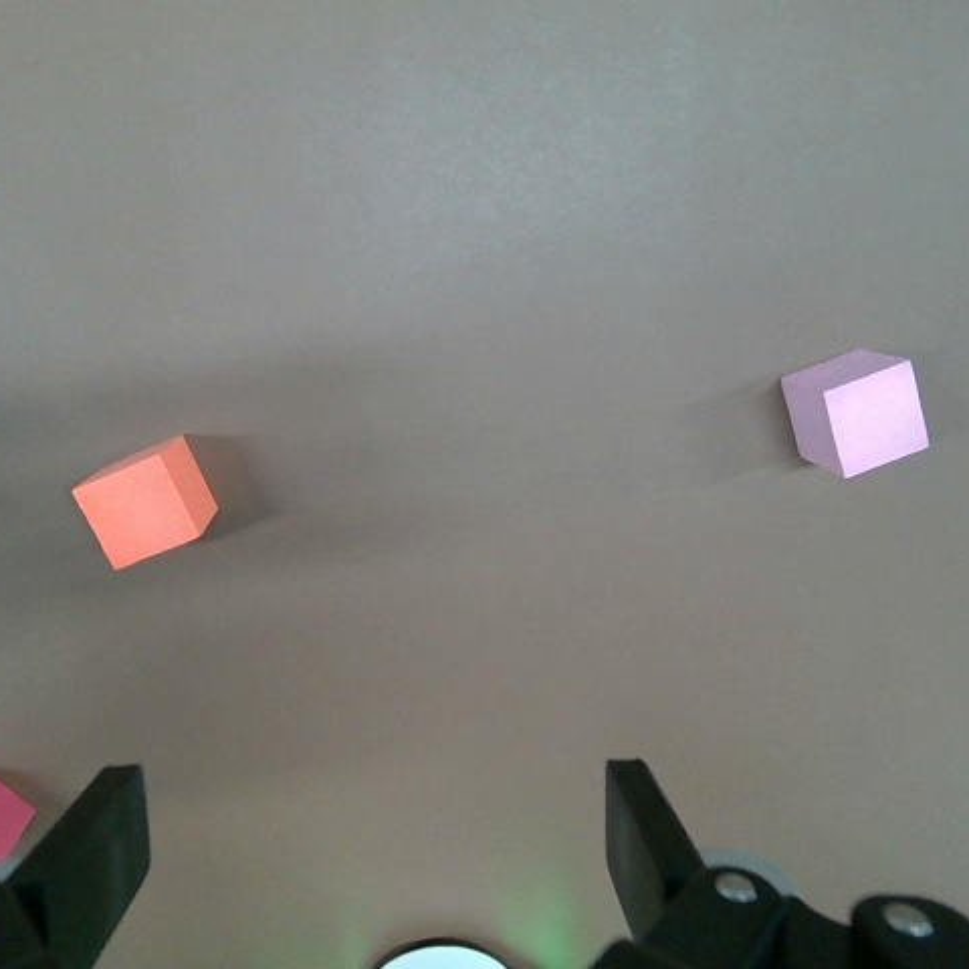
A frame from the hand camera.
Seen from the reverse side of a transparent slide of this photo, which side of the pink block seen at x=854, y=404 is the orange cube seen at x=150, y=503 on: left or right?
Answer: right
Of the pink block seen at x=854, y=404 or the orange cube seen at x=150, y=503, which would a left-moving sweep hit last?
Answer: the orange cube
